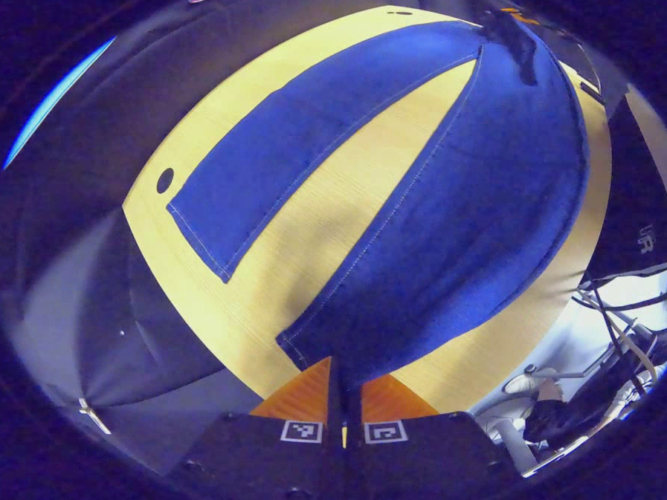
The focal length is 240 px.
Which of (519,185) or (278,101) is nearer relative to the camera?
(519,185)

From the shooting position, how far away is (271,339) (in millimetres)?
238

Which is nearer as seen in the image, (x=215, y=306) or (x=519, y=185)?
(x=519, y=185)

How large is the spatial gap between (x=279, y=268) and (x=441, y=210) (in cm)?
17.3

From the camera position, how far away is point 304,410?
0.080 metres

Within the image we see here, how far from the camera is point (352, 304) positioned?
0.215 metres

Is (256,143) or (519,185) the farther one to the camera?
(256,143)

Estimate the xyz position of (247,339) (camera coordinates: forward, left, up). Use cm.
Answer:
(24.6, 10.0, -11.6)

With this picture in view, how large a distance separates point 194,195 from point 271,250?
162 mm

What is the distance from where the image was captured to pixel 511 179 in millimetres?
181

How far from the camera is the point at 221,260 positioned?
264 millimetres

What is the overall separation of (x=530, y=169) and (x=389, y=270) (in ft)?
0.661

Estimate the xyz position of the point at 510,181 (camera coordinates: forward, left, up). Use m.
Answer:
(0.182, -0.177, 0.080)

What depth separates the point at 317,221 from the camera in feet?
0.777

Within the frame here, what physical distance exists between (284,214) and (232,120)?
0.722 feet

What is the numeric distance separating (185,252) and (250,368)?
195mm

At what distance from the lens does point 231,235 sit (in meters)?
0.263

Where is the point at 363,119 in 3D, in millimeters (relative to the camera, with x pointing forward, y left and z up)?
(235, -32, 170)

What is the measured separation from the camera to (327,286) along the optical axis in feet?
0.736

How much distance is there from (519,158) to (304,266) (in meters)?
0.268

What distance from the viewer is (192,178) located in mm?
293
